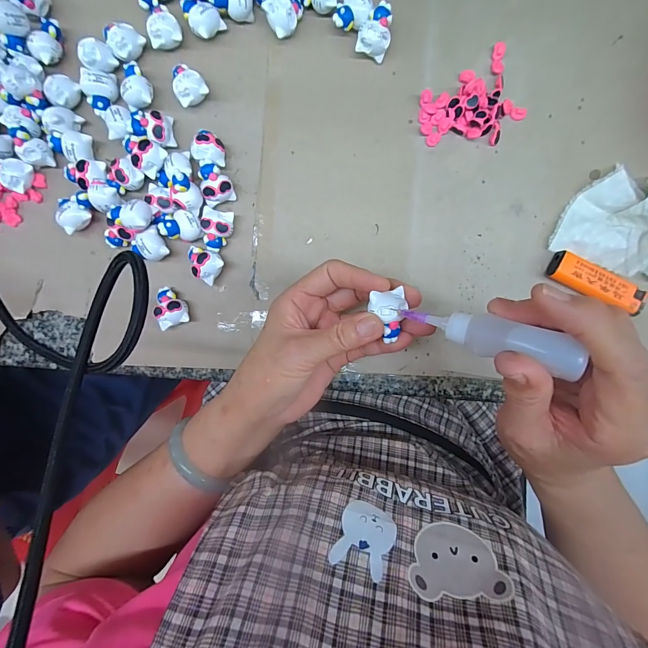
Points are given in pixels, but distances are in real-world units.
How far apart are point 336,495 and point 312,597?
0.05 metres

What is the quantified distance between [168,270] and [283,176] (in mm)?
129

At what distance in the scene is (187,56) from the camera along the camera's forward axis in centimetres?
28.7

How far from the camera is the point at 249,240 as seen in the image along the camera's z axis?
29.4cm

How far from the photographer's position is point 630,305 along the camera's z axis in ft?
0.92

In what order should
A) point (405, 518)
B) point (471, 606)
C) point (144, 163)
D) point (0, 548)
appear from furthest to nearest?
point (0, 548), point (144, 163), point (405, 518), point (471, 606)

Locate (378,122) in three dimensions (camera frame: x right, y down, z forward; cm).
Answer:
(4.6, -17.0, 28.6)

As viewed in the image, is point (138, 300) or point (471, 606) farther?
point (471, 606)

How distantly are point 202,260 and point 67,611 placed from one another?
0.23 meters

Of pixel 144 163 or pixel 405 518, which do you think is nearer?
pixel 405 518

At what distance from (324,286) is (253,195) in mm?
120

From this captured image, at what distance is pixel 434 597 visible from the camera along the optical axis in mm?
175

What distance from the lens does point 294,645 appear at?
0.512 feet

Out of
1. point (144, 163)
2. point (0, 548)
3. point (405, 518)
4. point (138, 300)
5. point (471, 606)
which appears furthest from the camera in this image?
point (0, 548)

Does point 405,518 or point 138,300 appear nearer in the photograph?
point 138,300

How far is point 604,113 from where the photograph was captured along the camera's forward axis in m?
0.28

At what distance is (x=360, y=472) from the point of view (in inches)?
9.05

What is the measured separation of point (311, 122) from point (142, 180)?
0.488ft

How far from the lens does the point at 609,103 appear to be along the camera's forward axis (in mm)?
283

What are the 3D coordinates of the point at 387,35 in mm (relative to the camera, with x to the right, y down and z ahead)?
(50, -227, 268)

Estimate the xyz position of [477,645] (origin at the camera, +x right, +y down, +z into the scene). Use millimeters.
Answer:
(70, 146, 154)

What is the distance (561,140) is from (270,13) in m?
0.26

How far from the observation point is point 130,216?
0.841ft
